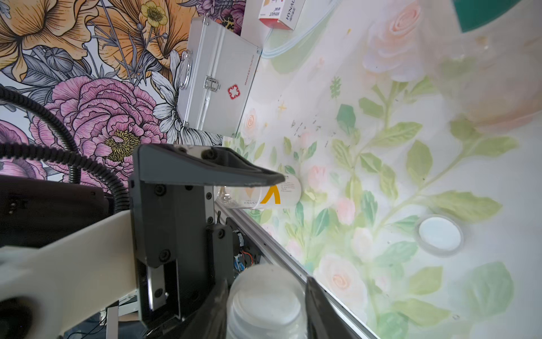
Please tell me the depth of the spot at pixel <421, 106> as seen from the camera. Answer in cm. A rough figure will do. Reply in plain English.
Looking through the camera, the spot at pixel <421, 106> is about 23 cm away.

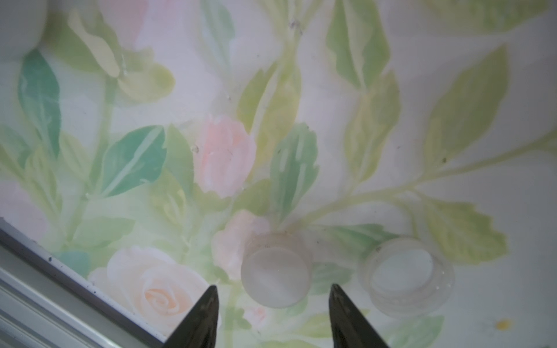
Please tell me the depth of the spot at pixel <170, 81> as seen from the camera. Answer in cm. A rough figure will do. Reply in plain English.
Looking through the camera, the spot at pixel <170, 81> is about 9 cm away.

